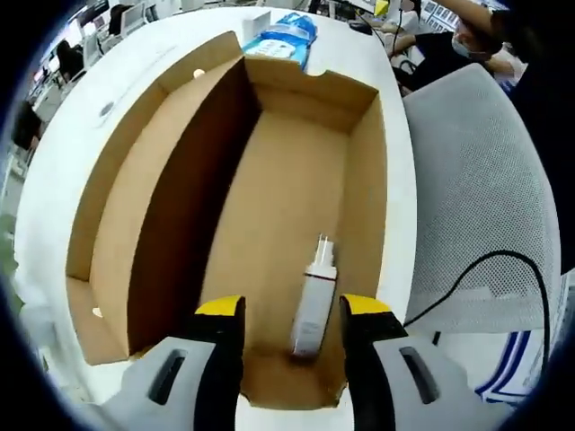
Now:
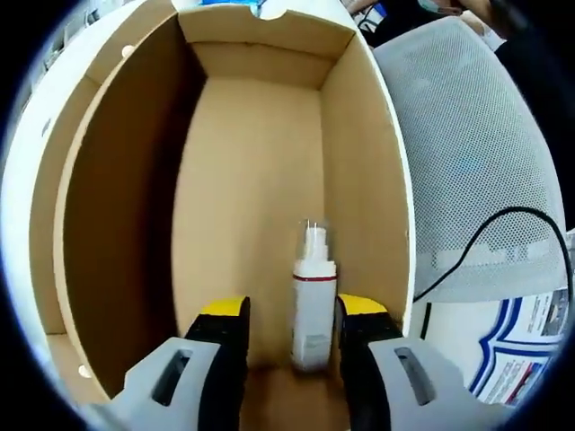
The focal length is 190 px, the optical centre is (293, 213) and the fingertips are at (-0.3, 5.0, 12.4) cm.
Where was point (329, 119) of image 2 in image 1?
[350, 160]
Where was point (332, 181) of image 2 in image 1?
[345, 208]
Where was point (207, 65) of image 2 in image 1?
[262, 101]
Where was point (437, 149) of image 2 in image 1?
[450, 189]
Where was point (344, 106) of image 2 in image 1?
[364, 152]
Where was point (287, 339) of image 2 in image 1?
[289, 327]
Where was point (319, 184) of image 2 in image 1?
[335, 209]
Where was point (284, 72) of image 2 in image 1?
[321, 117]
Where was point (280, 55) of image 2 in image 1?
[319, 104]
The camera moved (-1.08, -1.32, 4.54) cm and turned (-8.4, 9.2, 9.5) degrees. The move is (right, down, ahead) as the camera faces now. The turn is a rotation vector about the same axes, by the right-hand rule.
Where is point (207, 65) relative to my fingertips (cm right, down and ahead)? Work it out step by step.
Match in image 1: (262, 101)
Lens distortion: too large to triangulate
Estimated depth ≈ 12.9 cm
Right of the camera ≈ -8.6 cm
Down from the camera ≈ -14.6 cm
From the fingertips = (right, down, depth) − fingertips = (-8.6, -14.6, 12.9) − (-0.3, 5.0, 12.4) = (-8.3, -19.6, 0.5) cm
Would closing now pinch that exact spot? no
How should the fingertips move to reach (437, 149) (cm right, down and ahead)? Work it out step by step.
Match in image 1: (450, 189)
Lens distortion: significant, but it mostly cancels in the depth
Without the rotation = (450, 189) rotated by (8.4, -9.2, -9.5) degrees = (401, 143)
Parallax in x = 401 − 437 = -36 px
Pixels from centre = 401 − 293 = 108 px
Depth = (focal length × move right − pixels from centre × move ahead) / parallax = (190 × (-1.08) − 108 × 4.54) / (-36) = (-205.2 − 490.32) / (-36) = -695.52 / (-36) = 19.3 cm
Right of the camera ≈ 19.7 cm
Down from the camera ≈ -8.8 cm
From the fingertips = (right, down, depth) − fingertips = (19.7, -8.8, 19.3) − (-0.3, 5.0, 12.4) = (20.0, -13.8, 6.9) cm
Would closing now pinch that exact spot? no
